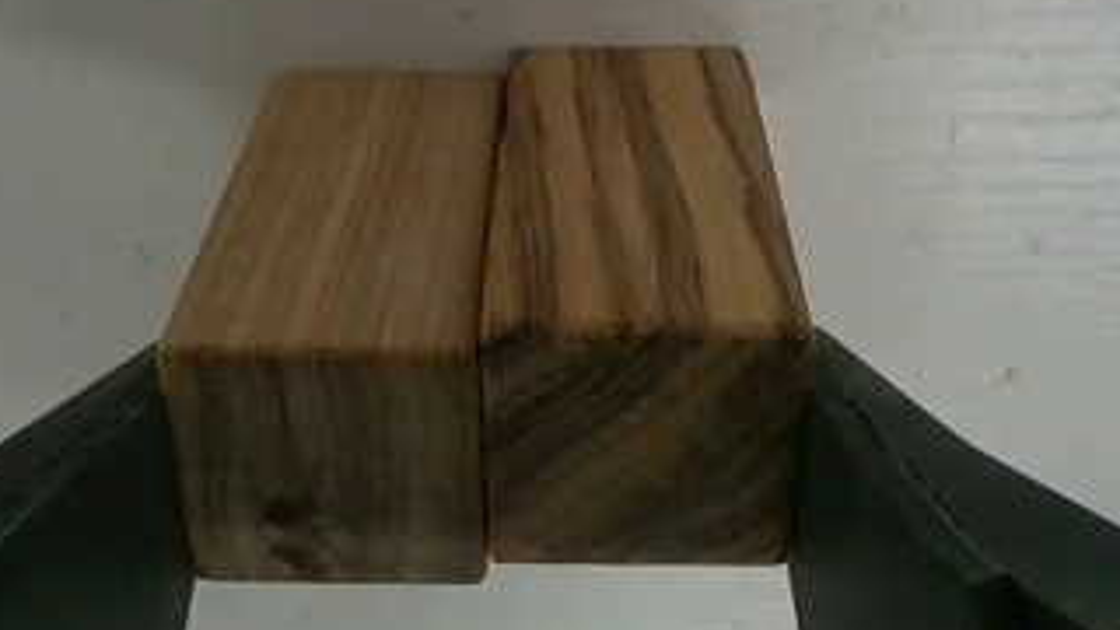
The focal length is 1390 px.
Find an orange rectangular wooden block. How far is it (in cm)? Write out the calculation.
Position in the image: (320, 344)
Endpoints: (173, 321), (478, 330)
Size in the image = √((478 - 173)² + (330 - 321)²) = 305 px
Actual size ≈ 2.9 cm
Depth = focal length · actual size / size in the image = 1390 · 2.9 / 305 = 13.2 cm
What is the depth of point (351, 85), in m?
0.172
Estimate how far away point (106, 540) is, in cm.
11.1
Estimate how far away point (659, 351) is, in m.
0.125
